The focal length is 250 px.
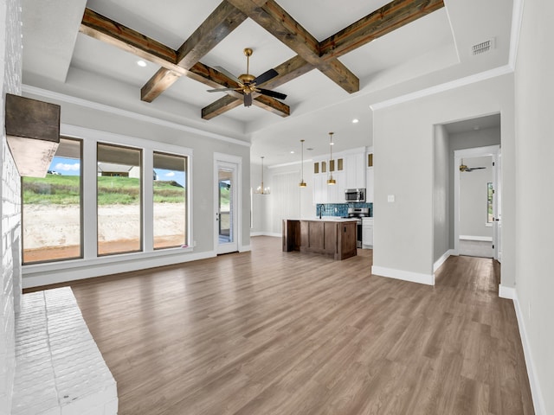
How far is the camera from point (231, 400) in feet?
5.11

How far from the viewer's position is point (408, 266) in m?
4.06

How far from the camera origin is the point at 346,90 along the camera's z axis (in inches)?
158

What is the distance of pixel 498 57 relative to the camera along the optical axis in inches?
121

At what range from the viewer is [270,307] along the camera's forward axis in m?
2.95

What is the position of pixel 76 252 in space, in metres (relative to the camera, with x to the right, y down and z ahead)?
(-3.35, 0.74, 4.24)

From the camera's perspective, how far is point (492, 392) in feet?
5.39

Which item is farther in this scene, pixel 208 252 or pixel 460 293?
pixel 208 252

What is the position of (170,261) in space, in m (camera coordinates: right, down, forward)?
(-2.21, 1.12, 5.26)

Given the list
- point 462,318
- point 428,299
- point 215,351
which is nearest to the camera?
point 215,351

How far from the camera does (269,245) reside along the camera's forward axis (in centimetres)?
788

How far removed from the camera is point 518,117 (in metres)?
2.74

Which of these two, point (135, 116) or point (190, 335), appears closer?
point (190, 335)

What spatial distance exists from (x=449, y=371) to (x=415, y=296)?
5.29 feet

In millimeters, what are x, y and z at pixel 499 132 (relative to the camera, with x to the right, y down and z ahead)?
(4674, -1576, 5344)

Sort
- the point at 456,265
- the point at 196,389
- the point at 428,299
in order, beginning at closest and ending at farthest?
the point at 196,389 < the point at 428,299 < the point at 456,265

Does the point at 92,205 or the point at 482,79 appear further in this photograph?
the point at 92,205

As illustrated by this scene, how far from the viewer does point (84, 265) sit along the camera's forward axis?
4.24 meters

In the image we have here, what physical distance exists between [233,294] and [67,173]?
343cm

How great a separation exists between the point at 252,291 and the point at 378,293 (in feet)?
5.66

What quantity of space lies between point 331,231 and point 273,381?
4.44m

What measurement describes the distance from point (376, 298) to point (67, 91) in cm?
546

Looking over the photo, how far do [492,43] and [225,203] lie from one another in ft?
18.5
